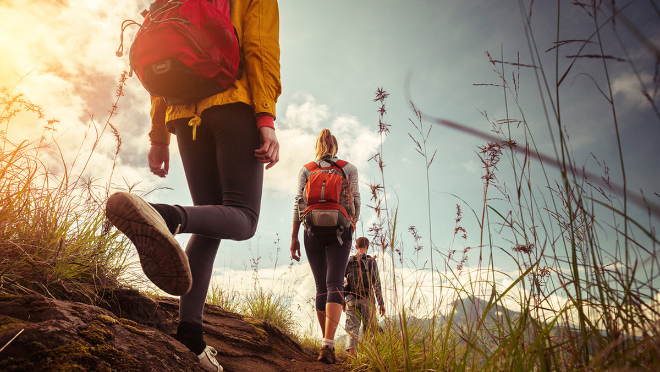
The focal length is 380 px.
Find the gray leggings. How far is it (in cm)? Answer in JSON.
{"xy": [217, 192], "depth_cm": 155.0}
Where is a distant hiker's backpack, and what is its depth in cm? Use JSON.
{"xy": [325, 199], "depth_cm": 251.2}
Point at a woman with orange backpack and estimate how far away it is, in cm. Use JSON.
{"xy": [326, 230], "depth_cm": 247.4}
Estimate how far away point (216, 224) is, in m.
1.246
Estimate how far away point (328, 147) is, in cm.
291.0
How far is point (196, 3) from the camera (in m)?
1.442
